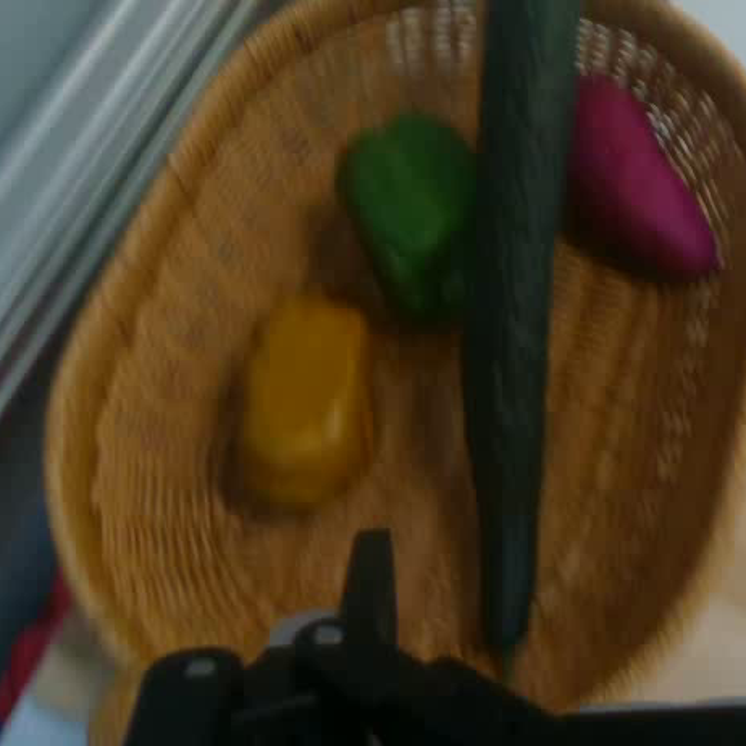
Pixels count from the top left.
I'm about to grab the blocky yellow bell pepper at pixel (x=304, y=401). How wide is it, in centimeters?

Approx. 5.6cm

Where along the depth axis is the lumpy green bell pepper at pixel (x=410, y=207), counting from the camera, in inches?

Approx. 16.1in

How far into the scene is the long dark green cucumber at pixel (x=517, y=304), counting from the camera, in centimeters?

Approx. 37.1cm

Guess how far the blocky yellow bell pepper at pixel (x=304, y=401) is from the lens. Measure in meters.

Approx. 0.385m

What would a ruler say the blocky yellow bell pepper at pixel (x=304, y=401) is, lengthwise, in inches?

Approx. 3.6in

